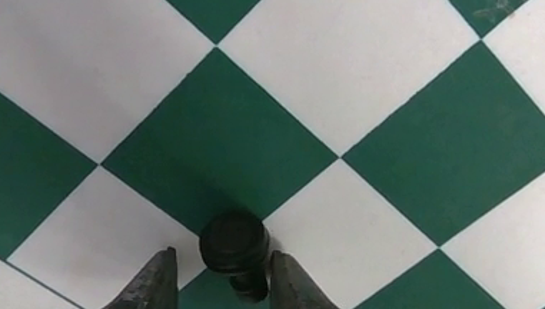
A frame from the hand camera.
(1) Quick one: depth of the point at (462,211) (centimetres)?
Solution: 14.7 centimetres.
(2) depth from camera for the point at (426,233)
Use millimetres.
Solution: 150 millimetres.
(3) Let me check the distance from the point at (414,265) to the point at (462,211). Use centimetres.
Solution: 1.8 centimetres.
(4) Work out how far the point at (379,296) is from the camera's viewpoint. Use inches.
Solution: 6.2 inches.
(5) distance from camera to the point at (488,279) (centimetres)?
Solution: 15.8 centimetres.
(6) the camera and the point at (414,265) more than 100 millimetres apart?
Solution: Yes.
